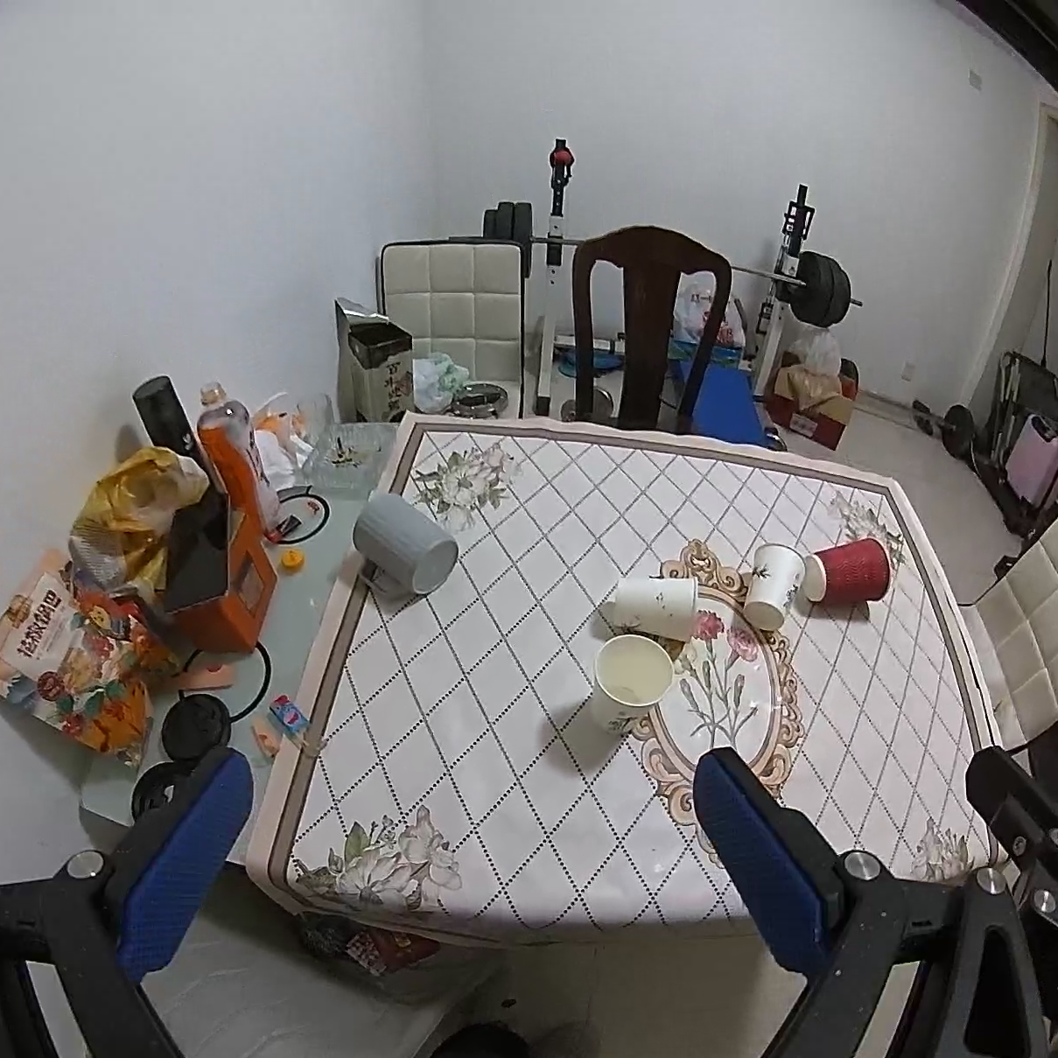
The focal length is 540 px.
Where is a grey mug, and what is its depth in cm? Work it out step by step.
Position in the image: (402, 554)
Endpoints: (358, 518), (442, 582)
Apparent size = √((442 − 358)² + (582 − 518)²) = 106 px
True size ≈ 12.3 cm
Distance from the camera = focal length × true size / apparent size = 540 × 12.3 / 106 = 62.7 cm
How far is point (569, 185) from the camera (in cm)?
177.9
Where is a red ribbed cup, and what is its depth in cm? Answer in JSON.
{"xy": [849, 571], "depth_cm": 55.1}
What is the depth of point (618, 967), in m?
0.90
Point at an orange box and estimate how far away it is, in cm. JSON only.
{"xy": [221, 578], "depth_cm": 49.6}
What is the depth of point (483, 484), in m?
0.75
